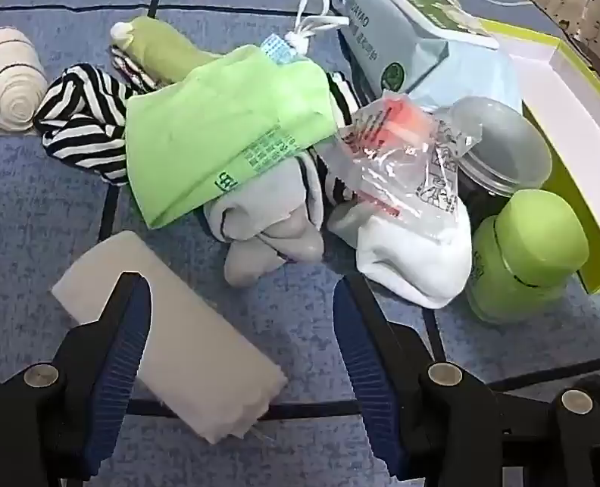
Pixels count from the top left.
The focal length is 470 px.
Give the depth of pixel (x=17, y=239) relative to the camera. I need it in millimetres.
About 204 mm
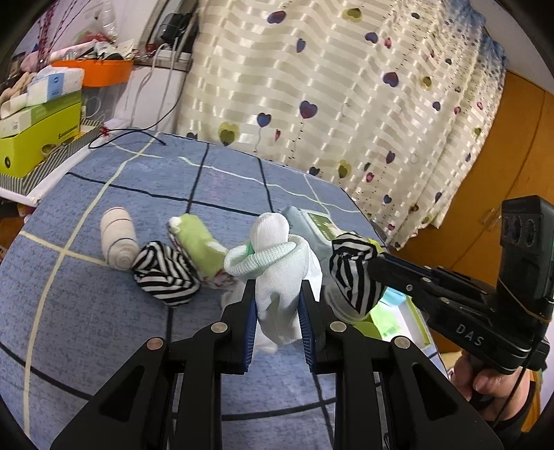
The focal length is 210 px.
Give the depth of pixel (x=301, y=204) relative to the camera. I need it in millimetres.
About 512 mm
